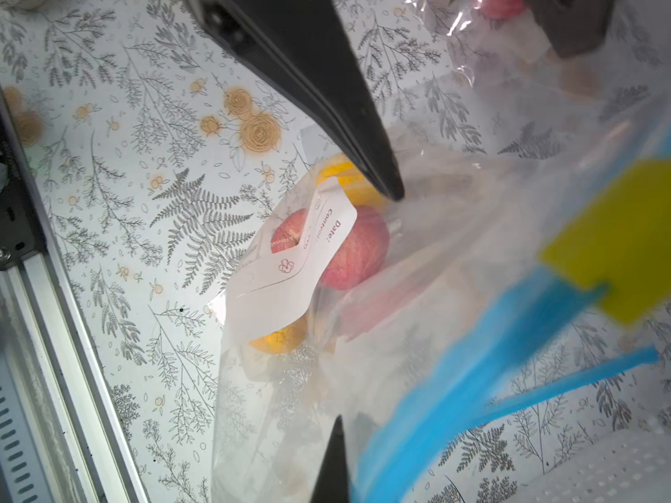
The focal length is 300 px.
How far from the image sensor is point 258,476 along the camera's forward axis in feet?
0.975

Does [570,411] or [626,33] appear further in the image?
[626,33]

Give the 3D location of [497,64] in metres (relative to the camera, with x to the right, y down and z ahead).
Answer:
(0.174, -0.186, 0.321)

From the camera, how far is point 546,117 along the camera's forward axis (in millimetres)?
311

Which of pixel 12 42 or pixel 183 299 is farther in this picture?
pixel 12 42

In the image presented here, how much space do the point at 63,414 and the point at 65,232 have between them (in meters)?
0.178

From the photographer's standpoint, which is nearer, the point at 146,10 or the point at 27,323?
the point at 27,323

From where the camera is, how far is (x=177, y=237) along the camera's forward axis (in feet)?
1.087

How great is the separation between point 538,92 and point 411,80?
0.436ft

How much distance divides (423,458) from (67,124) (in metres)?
0.463

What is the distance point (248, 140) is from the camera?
33.6 cm

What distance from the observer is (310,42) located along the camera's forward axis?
7.1 centimetres

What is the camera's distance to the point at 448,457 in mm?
286

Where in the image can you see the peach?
[356,253]

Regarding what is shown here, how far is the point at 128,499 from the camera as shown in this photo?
1.014 ft

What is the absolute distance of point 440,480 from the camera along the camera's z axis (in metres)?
0.284

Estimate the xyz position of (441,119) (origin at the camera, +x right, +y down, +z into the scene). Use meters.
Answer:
(0.114, -0.131, 0.321)

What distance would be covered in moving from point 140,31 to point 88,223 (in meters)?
0.211
